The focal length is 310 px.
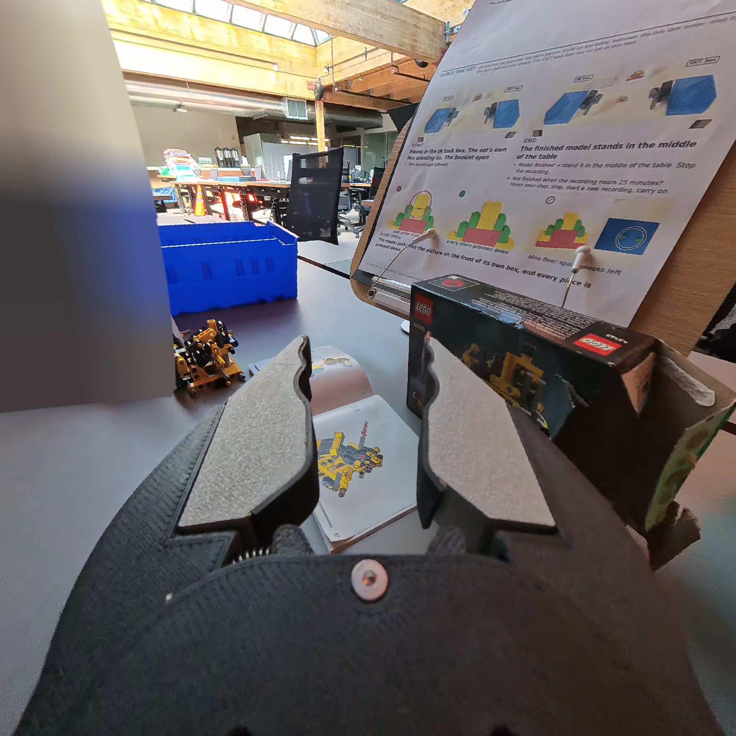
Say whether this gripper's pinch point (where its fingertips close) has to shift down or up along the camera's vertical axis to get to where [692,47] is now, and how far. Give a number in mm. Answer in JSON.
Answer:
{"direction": "up", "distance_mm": 208}

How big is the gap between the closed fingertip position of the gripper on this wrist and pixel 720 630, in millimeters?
228

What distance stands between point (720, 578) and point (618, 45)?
1.245 feet

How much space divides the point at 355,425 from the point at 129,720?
0.231 m

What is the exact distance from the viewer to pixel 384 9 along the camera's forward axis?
457.4 centimetres

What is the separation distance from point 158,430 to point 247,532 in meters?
0.260

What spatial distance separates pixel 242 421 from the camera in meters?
0.086

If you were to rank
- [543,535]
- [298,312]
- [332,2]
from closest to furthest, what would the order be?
[543,535] < [298,312] < [332,2]

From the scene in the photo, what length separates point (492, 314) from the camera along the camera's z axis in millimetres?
182

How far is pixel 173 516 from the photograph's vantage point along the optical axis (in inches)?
2.46

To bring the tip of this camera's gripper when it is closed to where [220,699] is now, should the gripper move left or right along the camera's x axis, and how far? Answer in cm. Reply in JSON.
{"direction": "left", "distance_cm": 1.8}

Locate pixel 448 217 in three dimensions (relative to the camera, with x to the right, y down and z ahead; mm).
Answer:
(85, -157, 323)

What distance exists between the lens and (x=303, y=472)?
72 millimetres

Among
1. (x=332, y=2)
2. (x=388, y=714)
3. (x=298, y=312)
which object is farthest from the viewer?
(x=332, y=2)

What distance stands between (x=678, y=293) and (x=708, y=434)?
0.134 metres

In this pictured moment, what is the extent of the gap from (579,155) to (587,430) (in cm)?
23.6

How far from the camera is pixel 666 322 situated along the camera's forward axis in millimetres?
211

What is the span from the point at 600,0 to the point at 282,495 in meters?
0.450

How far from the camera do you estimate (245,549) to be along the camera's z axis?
6.3cm

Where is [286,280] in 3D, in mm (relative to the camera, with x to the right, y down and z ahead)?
(-136, -148, 520)

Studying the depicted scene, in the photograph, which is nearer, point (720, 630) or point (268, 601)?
point (268, 601)

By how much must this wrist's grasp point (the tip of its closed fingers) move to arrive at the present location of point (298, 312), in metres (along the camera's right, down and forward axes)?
(-0.110, -0.074, 0.339)

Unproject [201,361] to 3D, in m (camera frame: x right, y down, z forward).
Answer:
(-0.169, -0.007, 0.313)

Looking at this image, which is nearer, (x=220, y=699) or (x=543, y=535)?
(x=220, y=699)

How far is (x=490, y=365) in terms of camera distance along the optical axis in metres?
0.194

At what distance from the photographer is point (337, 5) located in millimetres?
4229

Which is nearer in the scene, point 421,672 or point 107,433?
point 421,672
